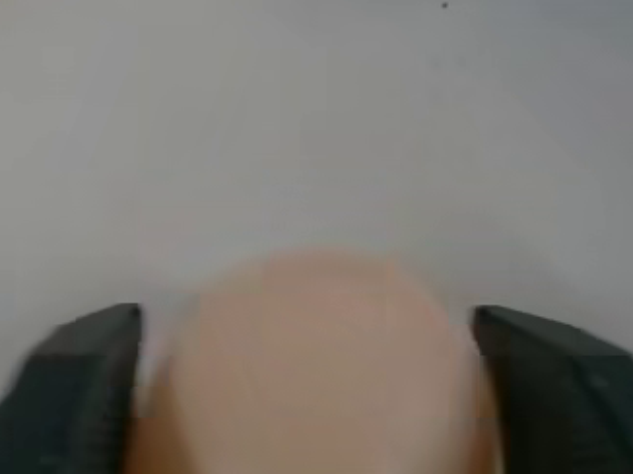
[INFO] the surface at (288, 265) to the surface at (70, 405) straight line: 3.4 cm.
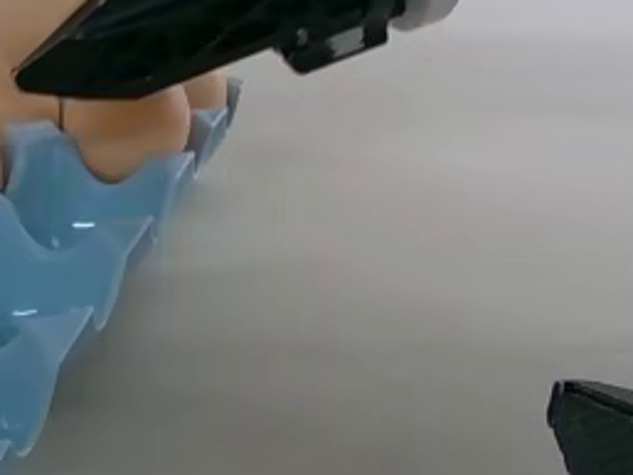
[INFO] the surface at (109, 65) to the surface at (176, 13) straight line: 1.9 cm.
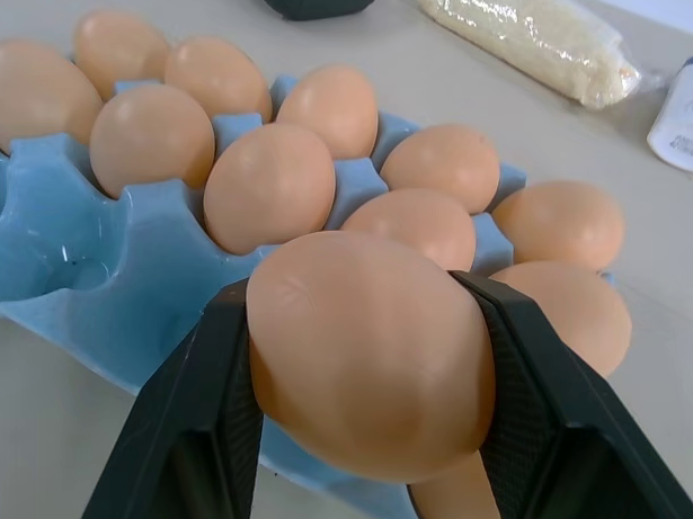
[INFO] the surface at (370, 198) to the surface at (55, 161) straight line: 10.8 cm.
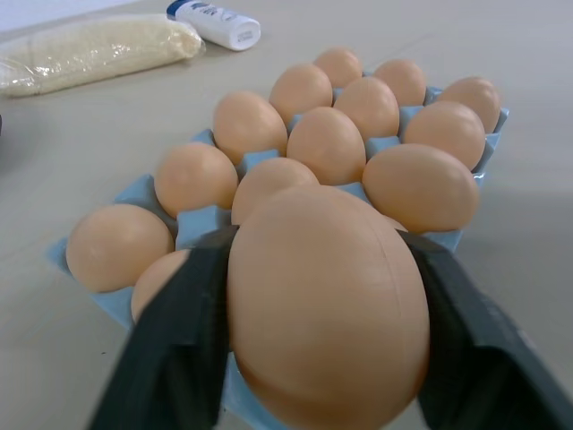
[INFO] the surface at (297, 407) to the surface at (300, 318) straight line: 1.6 cm.
